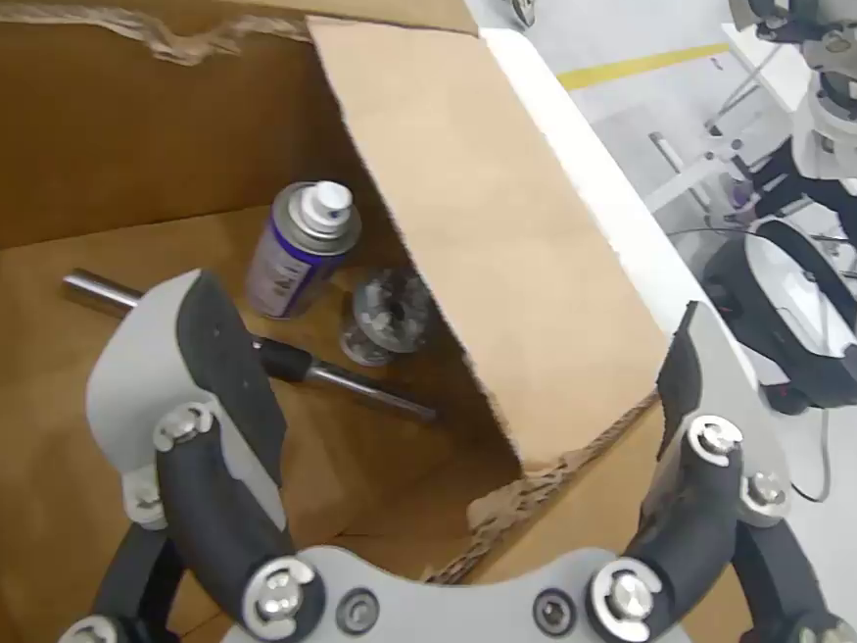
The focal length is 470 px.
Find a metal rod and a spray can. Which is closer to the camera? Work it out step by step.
Metal rod: at (368, 388), depth ≈ 30.0 cm
Spray can: at (300, 250), depth ≈ 23.0 cm
Comparison: 23.0 < 30.0
Answer: spray can
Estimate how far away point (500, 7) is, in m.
2.00
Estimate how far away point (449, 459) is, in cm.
31.9
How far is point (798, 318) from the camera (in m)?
1.53
